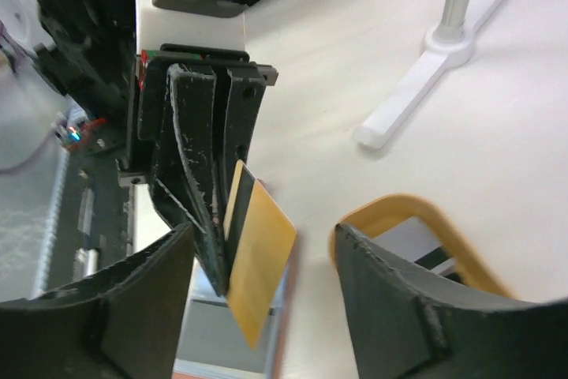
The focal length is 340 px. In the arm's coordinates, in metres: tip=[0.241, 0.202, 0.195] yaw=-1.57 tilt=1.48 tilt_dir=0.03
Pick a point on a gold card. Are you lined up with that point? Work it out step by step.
Gold card: at (257, 252)
Spot straight below the gripper: (264, 230)
Offset right in the image ~ -0.007 m
Offset up in the image ~ -0.004 m
Image right, in the arm's axes = (cos(yaw), sin(yaw)) = (cos(-1.57), sin(-1.57)) = (0.001, -1.000)
Image up, in the arm's axes = (-sin(yaw), cos(yaw)) = (1.000, 0.001)
Move = offset right * image right + offset up * image up = -0.007 * (0.001, -1.000) + (-0.004) * (1.000, 0.001) = (-0.004, 0.007) m
Goal = tip + move = (0.241, 0.202) + (-0.004, 0.007) = (0.237, 0.209) m
Distance to move = sqrt((-0.004)**2 + 0.007**2) = 0.008 m
Lined up (within 0.02 m)? 0.008 < 0.02, so yes
